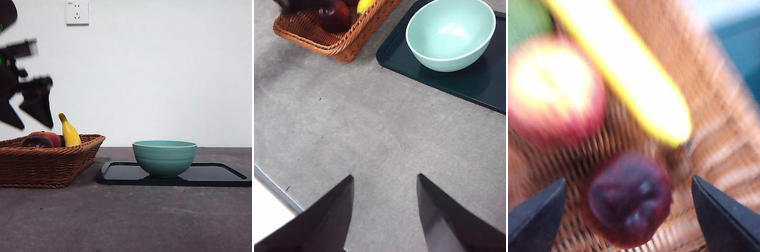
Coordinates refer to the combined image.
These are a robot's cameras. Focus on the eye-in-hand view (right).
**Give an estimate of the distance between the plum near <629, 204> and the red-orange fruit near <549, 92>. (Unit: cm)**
Somewhere around 8.4 centimeters.

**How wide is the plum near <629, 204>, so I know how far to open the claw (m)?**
0.052 meters or so.

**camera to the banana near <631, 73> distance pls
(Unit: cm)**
Maybe 18.7 centimeters.

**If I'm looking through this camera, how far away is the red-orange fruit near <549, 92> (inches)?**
About 5.9 inches.

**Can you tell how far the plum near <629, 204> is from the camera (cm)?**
Roughly 13.6 centimeters from the viewpoint.

